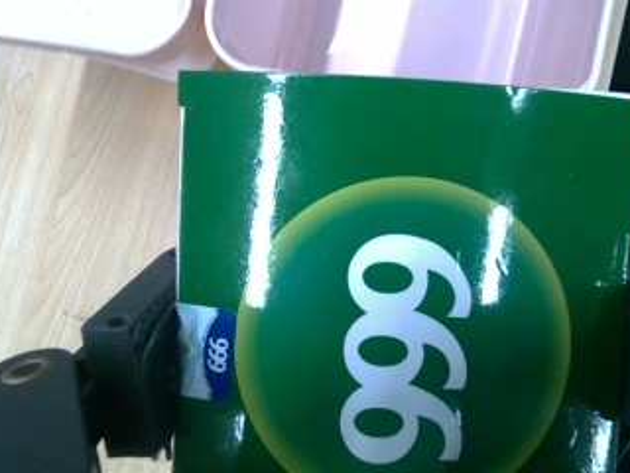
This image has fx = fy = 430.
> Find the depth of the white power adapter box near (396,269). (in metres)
Not in view
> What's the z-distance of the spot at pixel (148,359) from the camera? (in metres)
0.069m
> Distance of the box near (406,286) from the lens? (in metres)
0.071m
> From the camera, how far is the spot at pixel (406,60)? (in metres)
0.288m
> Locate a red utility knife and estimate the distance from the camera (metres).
No red utility knife in this image
